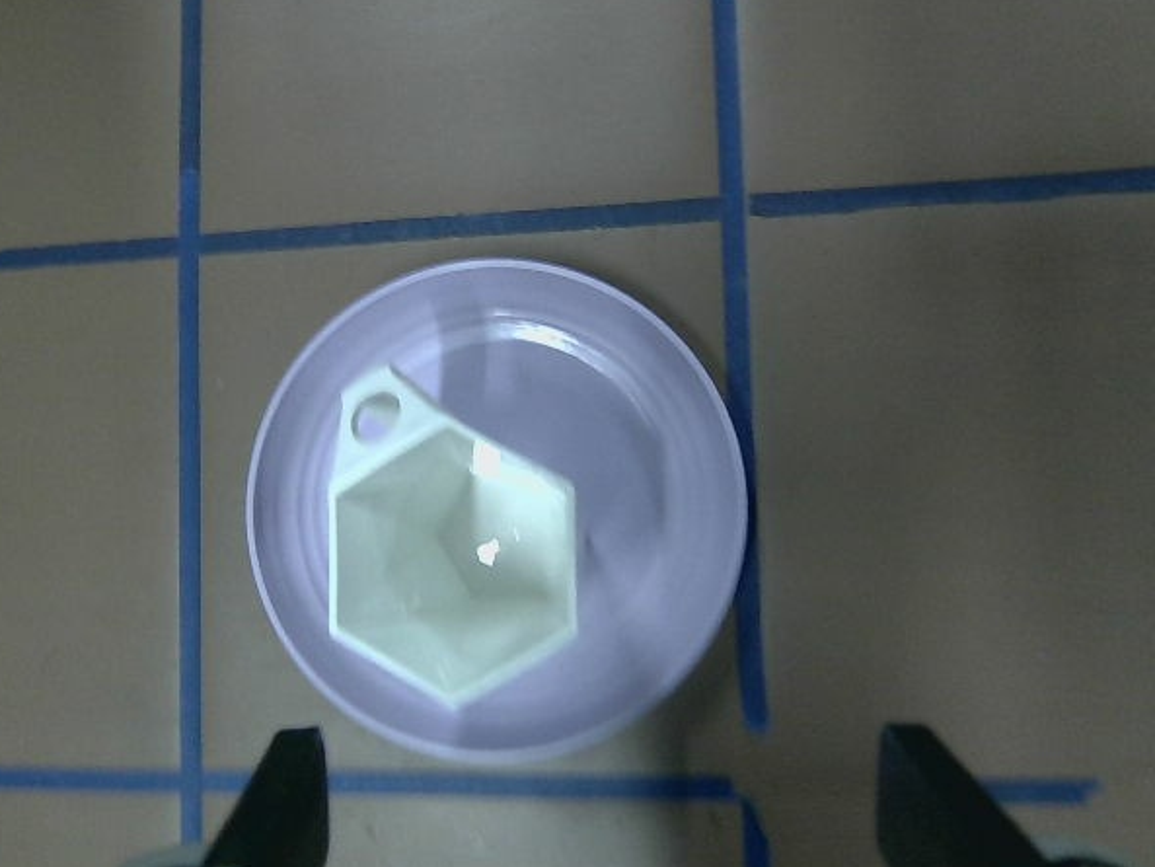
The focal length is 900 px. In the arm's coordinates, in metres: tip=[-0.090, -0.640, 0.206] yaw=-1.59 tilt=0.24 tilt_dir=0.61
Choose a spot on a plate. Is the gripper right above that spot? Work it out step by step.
Plate: at (546, 359)
Where the gripper would land: (640, 596)
Error right in the image ~ -0.037 m
Error up in the image ~ 0.097 m
Image right, in the arm's axes = (cos(yaw), sin(yaw)) = (cos(-1.59), sin(-1.59)) = (-0.019, -1.000)
Image up, in the arm's axes = (-sin(yaw), cos(yaw)) = (1.000, -0.019)
Move = error right * image right + error up * image up = -0.037 * (-0.019, -1.000) + 0.097 * (1.000, -0.019) = (0.098, 0.035) m
Target = tip + move = (-0.090, -0.640) + (0.098, 0.035) = (0.008, -0.605) m
Length of the move = sqrt(0.098**2 + 0.035**2) = 0.104 m
Lined up (within 0.02 m)? 0.104 >= 0.02, so no
